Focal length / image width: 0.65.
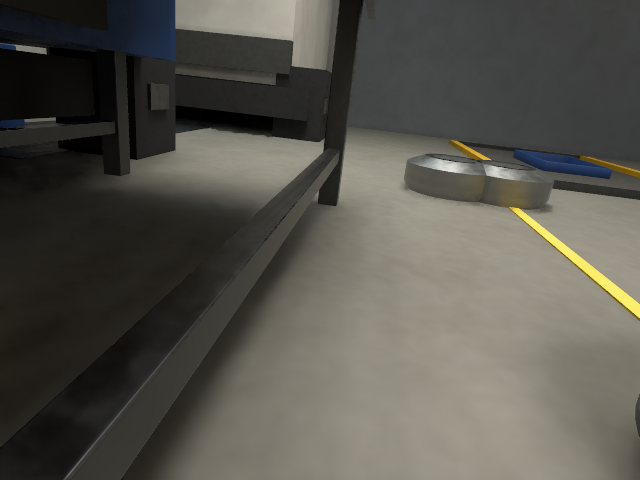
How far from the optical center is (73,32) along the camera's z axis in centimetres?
139.0

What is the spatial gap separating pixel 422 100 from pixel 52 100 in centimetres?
507.3

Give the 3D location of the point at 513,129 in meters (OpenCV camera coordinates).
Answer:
(2.715, -1.551, 5.945)

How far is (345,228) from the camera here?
4.814ft

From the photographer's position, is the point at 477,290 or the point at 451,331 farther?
the point at 477,290

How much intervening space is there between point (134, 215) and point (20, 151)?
1.173 metres

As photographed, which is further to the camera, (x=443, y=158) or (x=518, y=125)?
(x=518, y=125)

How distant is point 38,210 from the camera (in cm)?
130.1

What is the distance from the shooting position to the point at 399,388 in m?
0.682

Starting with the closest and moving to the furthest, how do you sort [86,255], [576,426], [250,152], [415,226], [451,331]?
[576,426] → [451,331] → [86,255] → [415,226] → [250,152]

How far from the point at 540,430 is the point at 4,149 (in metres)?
2.465

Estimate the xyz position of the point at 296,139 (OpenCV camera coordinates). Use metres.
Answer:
(-0.216, -0.925, 3.898)

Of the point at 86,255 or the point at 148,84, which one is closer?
the point at 86,255

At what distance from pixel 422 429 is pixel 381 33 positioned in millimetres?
6083

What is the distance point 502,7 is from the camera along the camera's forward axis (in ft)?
18.064

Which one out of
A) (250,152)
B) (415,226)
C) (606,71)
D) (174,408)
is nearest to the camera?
(174,408)

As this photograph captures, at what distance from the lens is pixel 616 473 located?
1.849ft

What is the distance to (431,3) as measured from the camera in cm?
560.1

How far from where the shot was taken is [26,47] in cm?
373.4

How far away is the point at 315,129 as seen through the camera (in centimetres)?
384.6

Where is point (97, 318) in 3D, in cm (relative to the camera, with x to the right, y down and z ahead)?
(-40.8, 14.4, 77.8)

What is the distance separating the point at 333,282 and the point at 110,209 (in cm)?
82.4

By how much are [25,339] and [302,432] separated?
0.487 m
